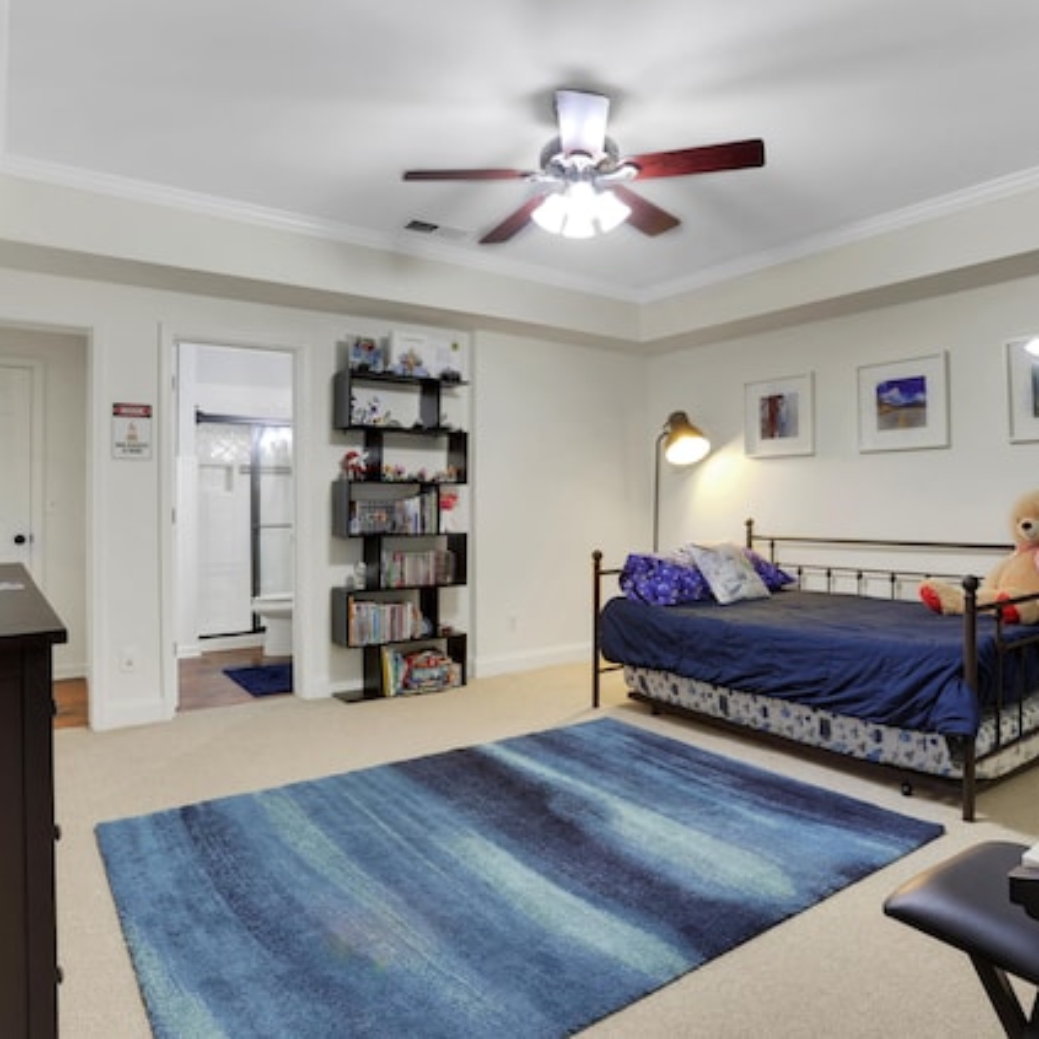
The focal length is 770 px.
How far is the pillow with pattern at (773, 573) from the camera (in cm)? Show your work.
Opposite edges: (746, 549), (791, 587)
True size ≈ 34.1 cm
Size in pixels = √((791 - 746)² + (587 - 549)²) = 59 px
Distance = focal length · true size / size in pixels = 770 · 34.1 / 59 = 445.0 cm
